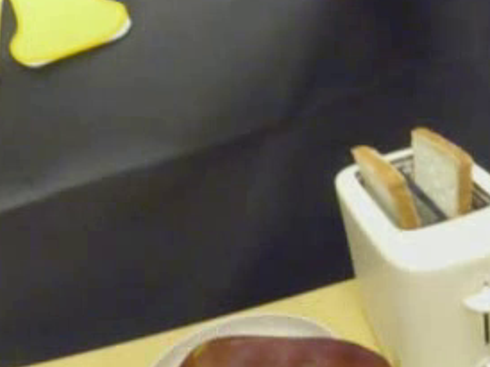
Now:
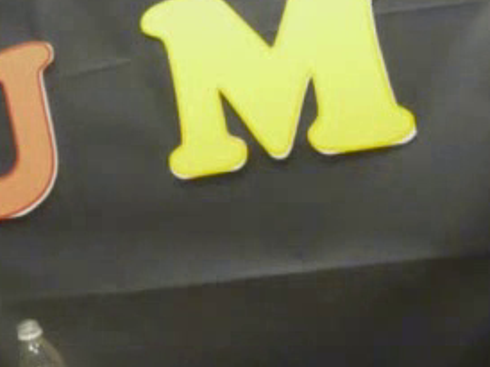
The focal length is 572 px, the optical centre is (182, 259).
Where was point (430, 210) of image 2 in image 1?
[158, 108]
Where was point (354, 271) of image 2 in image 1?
[88, 192]
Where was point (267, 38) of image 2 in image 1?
out of view
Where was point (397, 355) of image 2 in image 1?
[164, 276]
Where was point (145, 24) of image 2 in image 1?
out of view
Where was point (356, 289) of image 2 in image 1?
[96, 211]
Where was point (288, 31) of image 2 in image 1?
out of view
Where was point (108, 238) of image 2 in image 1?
out of view
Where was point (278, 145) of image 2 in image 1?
out of view
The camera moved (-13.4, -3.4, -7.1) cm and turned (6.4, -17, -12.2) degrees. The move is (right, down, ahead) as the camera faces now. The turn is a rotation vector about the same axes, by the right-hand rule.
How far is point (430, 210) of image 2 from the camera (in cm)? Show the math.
In image 1: (158, 108)
Lens distortion: too large to triangulate
Estimated depth: about 72.3 cm
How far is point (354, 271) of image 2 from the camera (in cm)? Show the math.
In image 1: (88, 192)
Lens distortion: too large to triangulate
Estimated depth: about 77.1 cm
